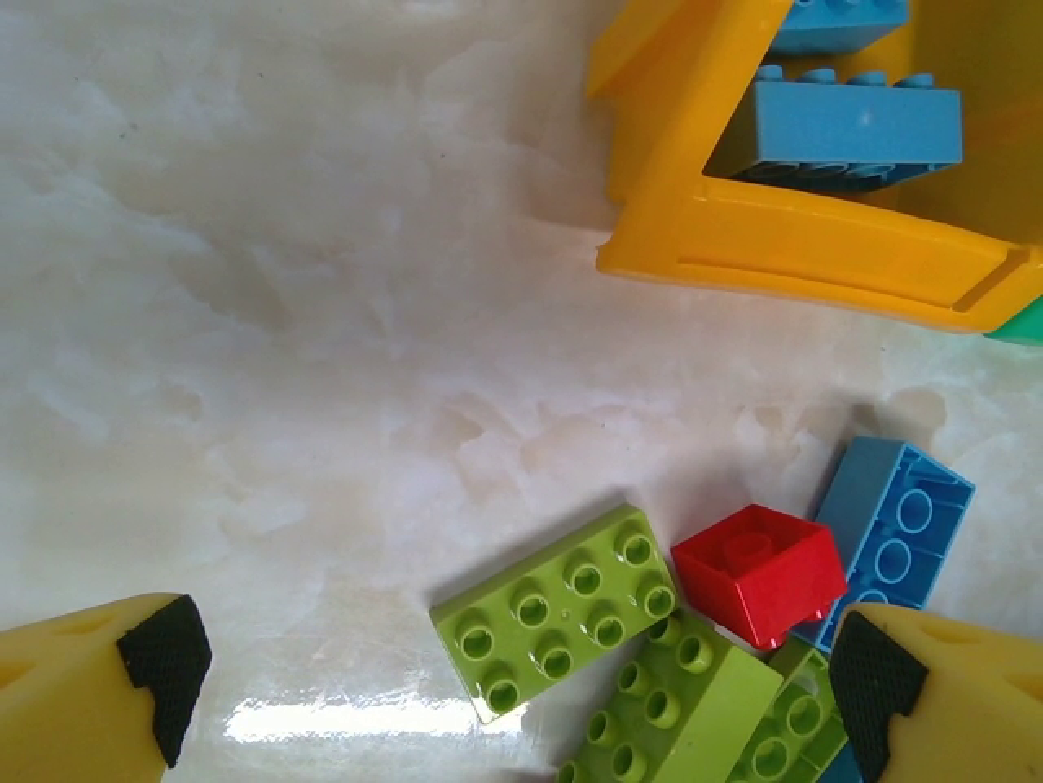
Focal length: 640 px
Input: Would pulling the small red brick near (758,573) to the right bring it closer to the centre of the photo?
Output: no
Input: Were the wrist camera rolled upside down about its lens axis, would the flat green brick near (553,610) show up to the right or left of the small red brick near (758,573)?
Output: right
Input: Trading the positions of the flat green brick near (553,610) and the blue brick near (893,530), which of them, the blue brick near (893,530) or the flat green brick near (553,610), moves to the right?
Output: the flat green brick
